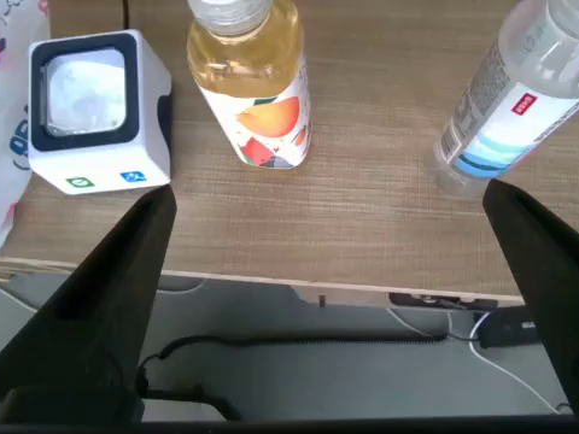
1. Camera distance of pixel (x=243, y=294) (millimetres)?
about 1020 millimetres
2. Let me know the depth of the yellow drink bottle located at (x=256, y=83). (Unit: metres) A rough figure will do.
about 0.21 metres
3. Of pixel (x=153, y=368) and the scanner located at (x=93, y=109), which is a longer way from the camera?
pixel (x=153, y=368)
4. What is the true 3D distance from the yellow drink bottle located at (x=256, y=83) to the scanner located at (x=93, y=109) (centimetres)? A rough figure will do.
about 16 centimetres
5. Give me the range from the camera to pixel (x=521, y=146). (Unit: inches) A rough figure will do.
about 9 inches
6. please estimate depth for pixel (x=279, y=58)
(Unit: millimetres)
about 203 millimetres
